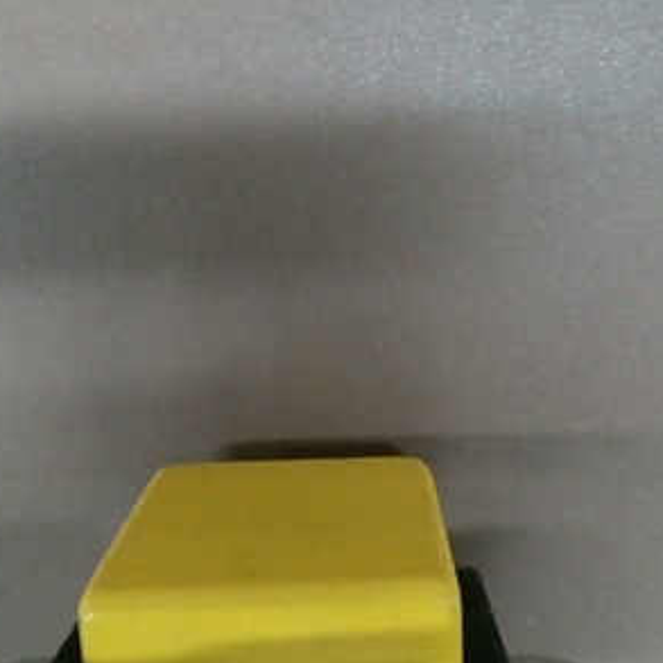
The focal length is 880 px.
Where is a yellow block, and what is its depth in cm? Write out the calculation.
Pixel: (272, 605)
Opposite edges: (82, 643), (460, 643)
Size in the image = 460 - 82 = 378 px
True size ~ 4.9 cm
Depth = focal length * true size / size in the image = 880 * 4.9 / 378 = 11.4 cm
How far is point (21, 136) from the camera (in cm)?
15.8
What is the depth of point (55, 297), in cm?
16.4
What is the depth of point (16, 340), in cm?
16.5
